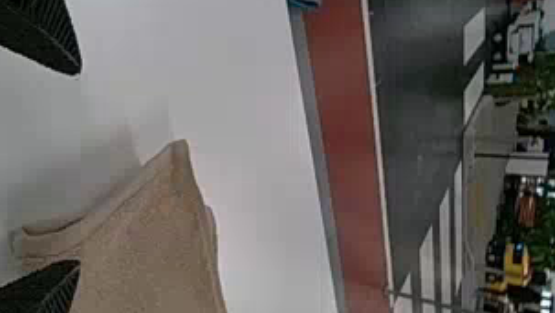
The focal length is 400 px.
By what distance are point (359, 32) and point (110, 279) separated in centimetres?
281.2

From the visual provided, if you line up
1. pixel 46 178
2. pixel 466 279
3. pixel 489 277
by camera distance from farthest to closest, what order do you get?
pixel 489 277
pixel 466 279
pixel 46 178

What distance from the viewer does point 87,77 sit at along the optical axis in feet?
0.93

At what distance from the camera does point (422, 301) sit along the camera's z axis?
3539mm

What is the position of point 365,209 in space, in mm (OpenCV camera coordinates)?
(672, 415, 3159)

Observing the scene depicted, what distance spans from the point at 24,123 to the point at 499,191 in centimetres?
1103.4

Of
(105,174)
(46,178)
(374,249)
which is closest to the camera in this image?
(46,178)

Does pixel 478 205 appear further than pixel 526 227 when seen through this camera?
No

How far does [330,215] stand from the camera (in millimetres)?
2654

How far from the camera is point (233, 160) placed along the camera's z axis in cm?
43.2

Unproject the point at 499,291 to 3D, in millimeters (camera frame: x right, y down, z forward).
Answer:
(4404, 2723, 8328)

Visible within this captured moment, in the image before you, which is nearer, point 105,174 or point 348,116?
point 105,174

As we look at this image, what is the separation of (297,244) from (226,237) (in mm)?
158

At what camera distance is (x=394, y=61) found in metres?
3.48

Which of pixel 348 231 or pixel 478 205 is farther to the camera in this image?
pixel 478 205

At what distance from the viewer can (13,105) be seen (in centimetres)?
24.0

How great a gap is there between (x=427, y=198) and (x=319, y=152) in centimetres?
273.5

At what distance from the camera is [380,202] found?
11.181 ft

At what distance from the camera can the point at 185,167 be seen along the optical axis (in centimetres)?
32.4

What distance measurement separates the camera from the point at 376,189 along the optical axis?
3326mm

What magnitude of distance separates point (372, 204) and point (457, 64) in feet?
11.21

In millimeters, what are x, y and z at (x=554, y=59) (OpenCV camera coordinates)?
(5504, -1940, 8583)

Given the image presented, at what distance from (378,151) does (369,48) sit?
80.8 centimetres
